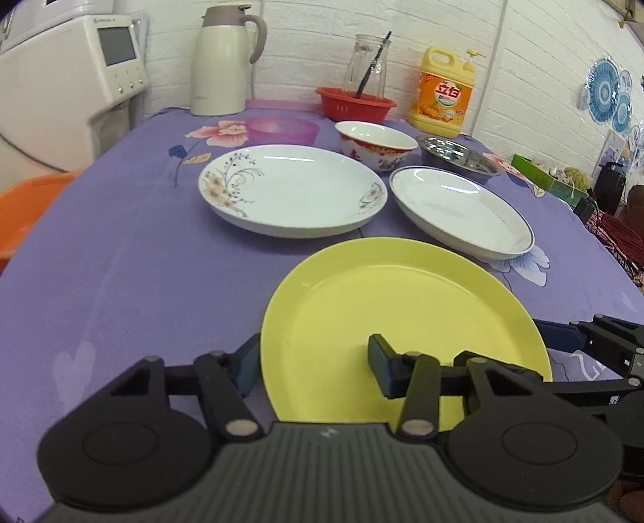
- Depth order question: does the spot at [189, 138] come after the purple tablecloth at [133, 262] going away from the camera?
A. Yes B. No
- A.
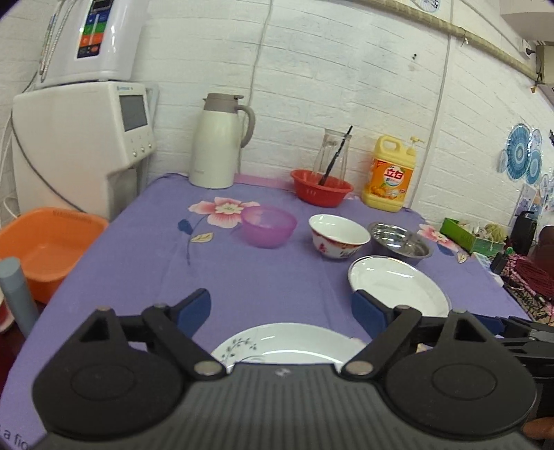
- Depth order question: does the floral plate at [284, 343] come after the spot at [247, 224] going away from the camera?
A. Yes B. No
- B.
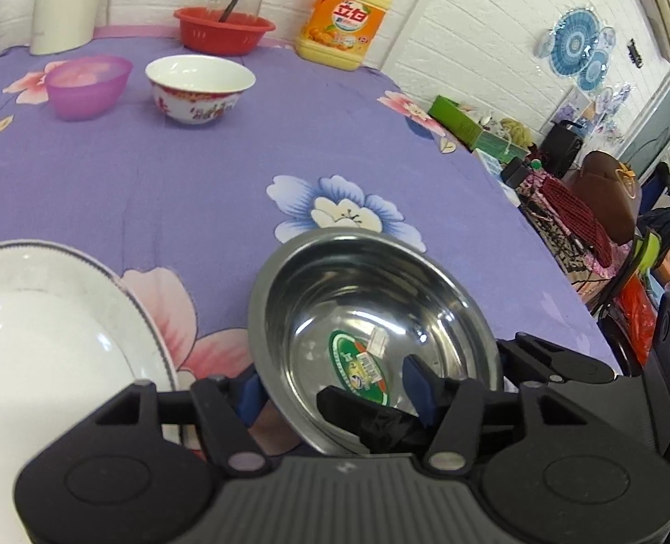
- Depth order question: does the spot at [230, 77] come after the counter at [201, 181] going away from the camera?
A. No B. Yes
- B.
